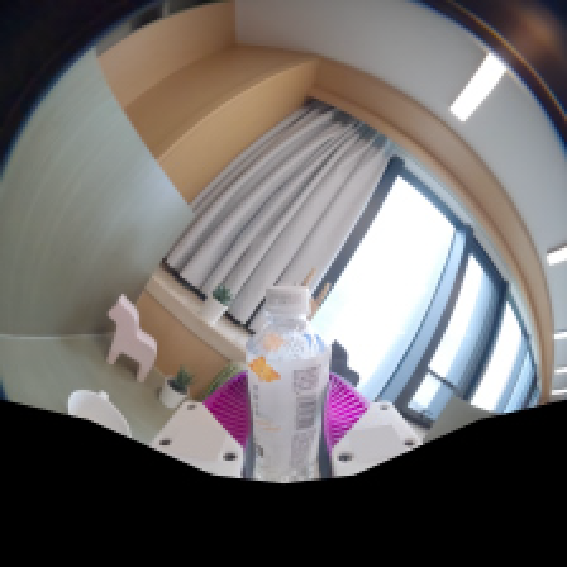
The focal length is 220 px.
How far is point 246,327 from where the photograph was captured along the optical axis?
83.2 cm

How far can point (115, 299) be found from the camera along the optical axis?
1.342 feet

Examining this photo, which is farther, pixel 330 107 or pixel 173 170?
pixel 330 107

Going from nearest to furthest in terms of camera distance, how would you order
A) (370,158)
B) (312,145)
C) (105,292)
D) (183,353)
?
(105,292) < (183,353) < (312,145) < (370,158)

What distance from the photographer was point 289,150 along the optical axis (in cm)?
91.3

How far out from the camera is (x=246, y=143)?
939mm

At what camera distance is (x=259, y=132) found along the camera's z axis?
3.135 feet

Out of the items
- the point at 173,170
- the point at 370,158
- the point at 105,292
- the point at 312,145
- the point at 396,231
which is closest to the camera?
the point at 105,292

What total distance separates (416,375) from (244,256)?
1.139m

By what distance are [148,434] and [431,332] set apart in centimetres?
139.0

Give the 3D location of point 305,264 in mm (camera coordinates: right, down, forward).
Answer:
(83, -72, 878)

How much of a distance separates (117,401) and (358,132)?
154.4cm

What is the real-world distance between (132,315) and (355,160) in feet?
3.795

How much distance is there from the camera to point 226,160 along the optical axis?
909mm

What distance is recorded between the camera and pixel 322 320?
1.147 m

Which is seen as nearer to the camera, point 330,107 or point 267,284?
point 267,284

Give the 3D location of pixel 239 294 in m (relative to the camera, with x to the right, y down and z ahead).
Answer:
(-0.166, 0.045, 0.806)

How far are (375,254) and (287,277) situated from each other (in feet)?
2.124

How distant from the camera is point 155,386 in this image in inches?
16.48

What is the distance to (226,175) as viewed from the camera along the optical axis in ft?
3.031

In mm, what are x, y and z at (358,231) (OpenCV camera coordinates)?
(385, -266, 1090)

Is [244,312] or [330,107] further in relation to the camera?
[330,107]

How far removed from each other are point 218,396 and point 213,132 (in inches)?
36.14
